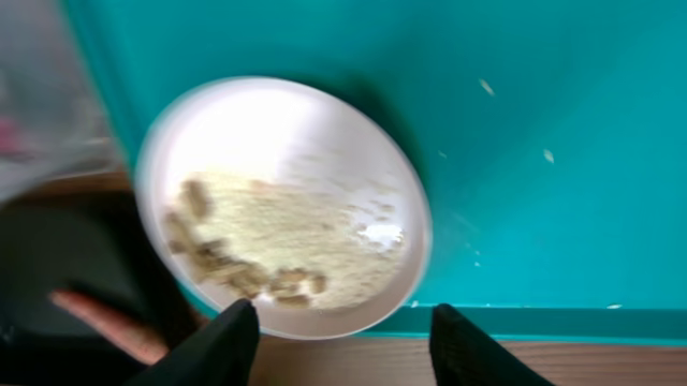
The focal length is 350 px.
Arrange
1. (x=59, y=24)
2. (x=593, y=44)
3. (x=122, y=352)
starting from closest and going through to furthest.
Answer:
(x=593, y=44)
(x=59, y=24)
(x=122, y=352)

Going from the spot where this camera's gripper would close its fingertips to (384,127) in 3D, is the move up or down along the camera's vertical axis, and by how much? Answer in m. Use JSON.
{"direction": "up", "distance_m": 0.072}

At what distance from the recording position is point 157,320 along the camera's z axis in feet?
0.89

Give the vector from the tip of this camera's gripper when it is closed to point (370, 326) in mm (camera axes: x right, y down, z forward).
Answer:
(19, 57, 145)

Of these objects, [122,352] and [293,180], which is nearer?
[293,180]

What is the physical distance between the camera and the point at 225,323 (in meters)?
0.08

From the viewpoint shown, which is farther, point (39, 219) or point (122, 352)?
point (122, 352)

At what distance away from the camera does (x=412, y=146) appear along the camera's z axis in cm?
20.0

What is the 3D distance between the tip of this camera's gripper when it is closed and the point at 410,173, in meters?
0.11

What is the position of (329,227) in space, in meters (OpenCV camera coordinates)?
(-0.010, 0.022, 0.228)

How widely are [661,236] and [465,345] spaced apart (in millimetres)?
199

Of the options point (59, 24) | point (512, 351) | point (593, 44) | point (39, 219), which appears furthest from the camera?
point (39, 219)

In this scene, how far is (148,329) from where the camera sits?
29.6cm

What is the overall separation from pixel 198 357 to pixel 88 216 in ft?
0.89

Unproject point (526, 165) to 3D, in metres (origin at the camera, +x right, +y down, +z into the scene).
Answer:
(0.101, -0.016, 0.192)

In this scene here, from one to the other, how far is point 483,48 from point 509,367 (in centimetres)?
15.7

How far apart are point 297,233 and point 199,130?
0.09 m

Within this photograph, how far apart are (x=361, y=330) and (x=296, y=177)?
0.12 m

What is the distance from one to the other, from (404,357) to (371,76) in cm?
21.8

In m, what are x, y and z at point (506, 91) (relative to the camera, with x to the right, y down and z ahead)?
(0.083, -0.053, 0.178)

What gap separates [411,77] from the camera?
0.603 ft

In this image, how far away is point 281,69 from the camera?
19.5cm

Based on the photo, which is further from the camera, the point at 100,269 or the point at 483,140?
the point at 100,269

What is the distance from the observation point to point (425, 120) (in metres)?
0.19

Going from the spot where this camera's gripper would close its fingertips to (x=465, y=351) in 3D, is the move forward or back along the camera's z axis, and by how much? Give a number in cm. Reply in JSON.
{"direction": "back", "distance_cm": 2.5}

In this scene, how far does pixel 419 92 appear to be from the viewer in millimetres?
186

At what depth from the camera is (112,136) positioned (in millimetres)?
233
